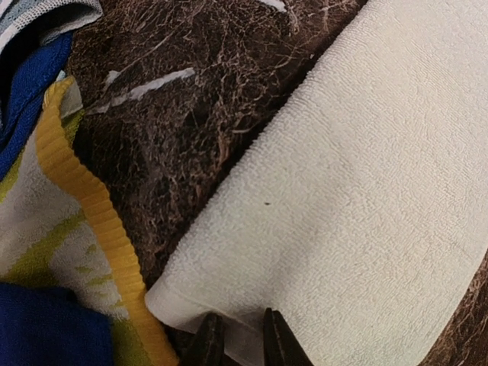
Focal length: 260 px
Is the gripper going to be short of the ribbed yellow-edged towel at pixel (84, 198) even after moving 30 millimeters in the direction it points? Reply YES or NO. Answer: NO
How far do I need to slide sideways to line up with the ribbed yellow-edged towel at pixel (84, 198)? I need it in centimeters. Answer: 6.4 left
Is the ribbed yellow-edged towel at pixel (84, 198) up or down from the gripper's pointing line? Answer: up
